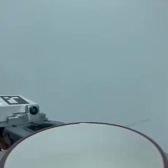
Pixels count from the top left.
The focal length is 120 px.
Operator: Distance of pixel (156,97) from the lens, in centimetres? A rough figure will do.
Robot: 83 cm, roughly.
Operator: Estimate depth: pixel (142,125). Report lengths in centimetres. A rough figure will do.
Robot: Roughly 78 cm from the viewpoint.
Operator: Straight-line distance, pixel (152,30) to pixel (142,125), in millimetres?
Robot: Roughly 763 mm.
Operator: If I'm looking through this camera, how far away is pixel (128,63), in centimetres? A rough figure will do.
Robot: It's 81 cm away.
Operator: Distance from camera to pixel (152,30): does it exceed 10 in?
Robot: Yes.
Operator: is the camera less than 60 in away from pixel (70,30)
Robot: Yes.
